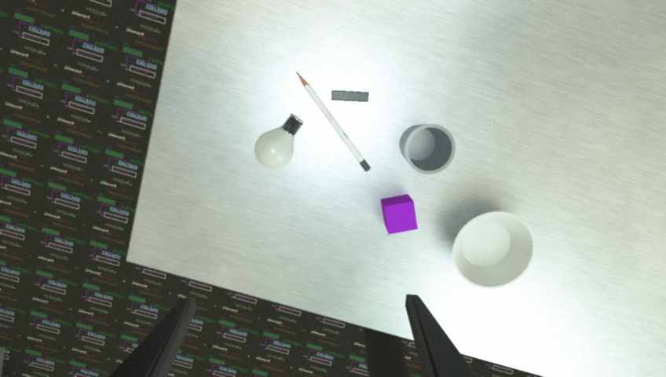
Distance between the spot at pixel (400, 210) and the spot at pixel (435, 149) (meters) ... 0.071
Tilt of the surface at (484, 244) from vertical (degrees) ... 90
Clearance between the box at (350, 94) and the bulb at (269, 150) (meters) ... 0.033
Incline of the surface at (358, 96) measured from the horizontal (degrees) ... 0
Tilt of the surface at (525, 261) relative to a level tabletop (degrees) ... 58
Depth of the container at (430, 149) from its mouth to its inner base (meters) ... 0.046
